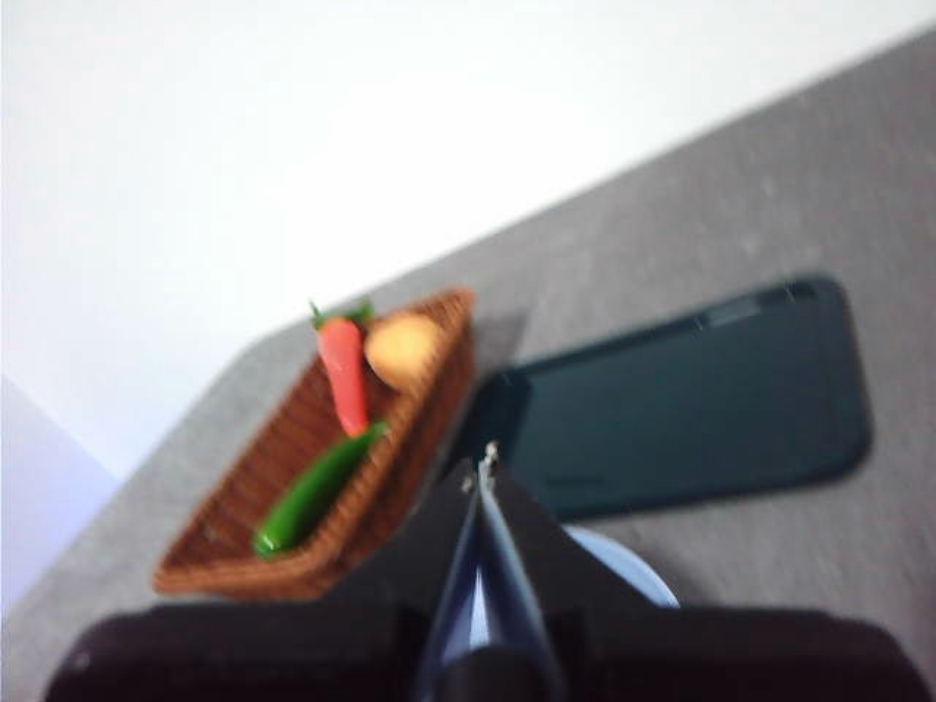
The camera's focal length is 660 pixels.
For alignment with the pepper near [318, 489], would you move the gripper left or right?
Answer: Left.
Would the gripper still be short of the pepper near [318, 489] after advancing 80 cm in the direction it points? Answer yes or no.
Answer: No.
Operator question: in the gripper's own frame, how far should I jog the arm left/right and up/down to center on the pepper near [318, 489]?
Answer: Left: 12.3 cm, then down: 20.8 cm.
